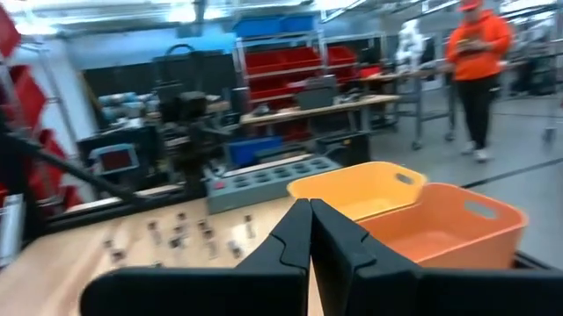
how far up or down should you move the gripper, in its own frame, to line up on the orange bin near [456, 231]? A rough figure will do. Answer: Move the gripper 17 centimetres down.
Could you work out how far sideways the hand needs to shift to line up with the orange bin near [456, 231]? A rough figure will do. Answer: That's 23 centimetres to the right.
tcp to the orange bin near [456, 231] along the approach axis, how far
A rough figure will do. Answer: Approx. 24 centimetres.
